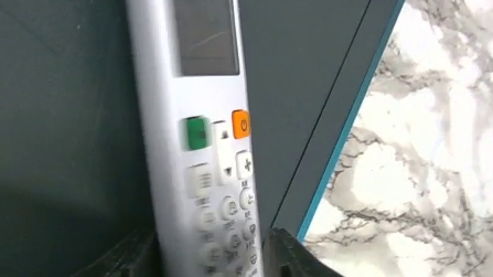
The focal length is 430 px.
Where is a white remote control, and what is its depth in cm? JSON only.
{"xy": [197, 136], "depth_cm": 13.4}
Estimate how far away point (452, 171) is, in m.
0.328
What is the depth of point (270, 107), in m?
0.178
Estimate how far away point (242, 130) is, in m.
0.144
